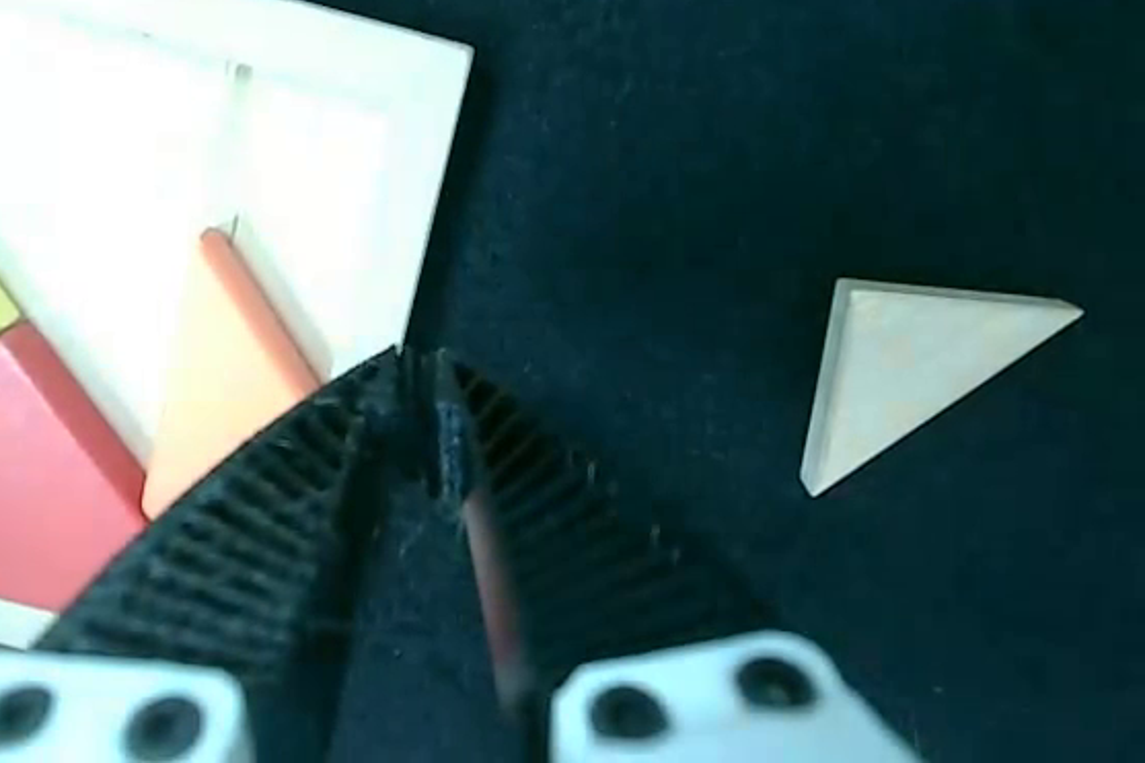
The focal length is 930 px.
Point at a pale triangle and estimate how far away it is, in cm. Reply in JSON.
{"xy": [919, 360], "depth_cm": 14.5}
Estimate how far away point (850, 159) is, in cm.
14.5
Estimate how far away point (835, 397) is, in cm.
14.8
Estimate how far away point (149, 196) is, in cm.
15.0
